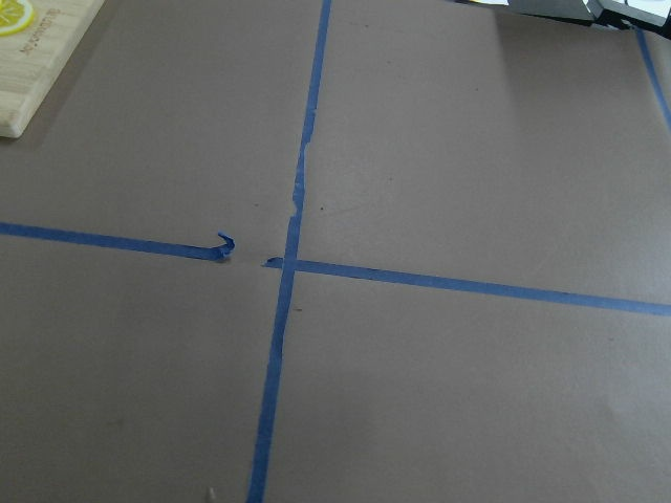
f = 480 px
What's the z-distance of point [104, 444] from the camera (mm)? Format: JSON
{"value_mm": 296}

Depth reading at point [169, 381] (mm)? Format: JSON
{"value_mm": 321}

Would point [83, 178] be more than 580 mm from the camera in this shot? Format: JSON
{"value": false}

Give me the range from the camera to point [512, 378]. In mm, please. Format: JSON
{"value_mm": 357}

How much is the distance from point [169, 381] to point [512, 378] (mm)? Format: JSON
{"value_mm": 243}

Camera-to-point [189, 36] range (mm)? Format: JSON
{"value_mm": 501}

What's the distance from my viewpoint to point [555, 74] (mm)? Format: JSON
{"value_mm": 557}

